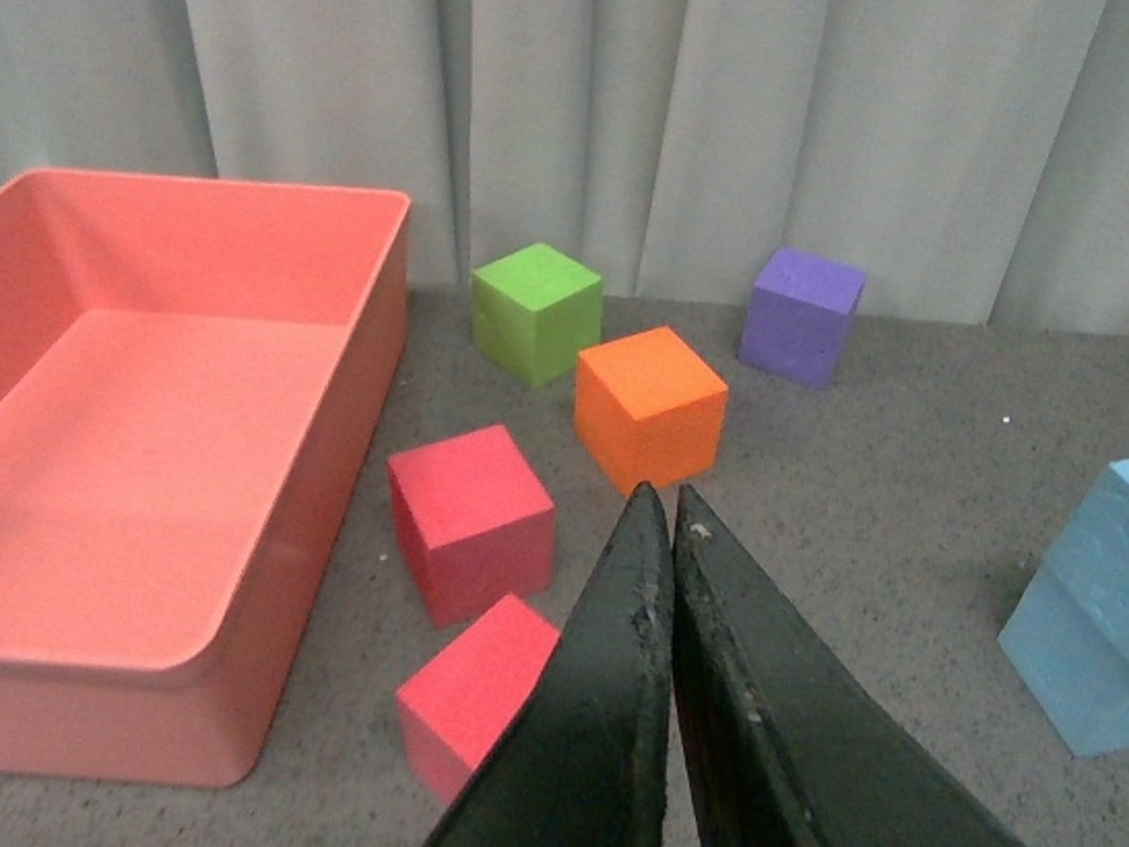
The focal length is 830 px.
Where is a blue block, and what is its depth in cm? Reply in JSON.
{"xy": [1103, 707], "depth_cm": 32.7}
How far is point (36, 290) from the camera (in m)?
0.516
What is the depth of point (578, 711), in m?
0.064
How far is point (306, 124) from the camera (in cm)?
55.5
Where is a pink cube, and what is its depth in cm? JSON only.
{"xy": [457, 707], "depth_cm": 28.6}
